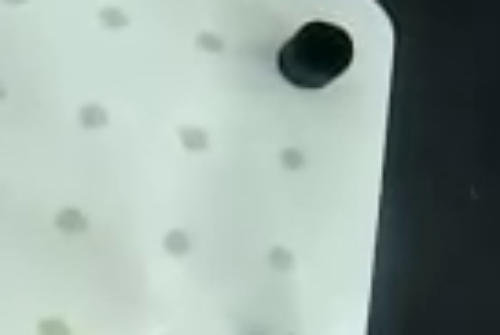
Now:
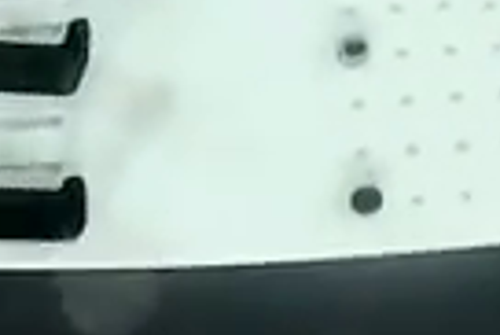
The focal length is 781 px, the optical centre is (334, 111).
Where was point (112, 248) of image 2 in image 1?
out of view
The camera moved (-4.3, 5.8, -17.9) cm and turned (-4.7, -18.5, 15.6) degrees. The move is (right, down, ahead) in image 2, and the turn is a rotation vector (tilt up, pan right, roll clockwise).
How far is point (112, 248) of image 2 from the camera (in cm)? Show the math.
Same point in image 1: out of view, so can't triangulate
Estimated depth ≈ 29.3 cm
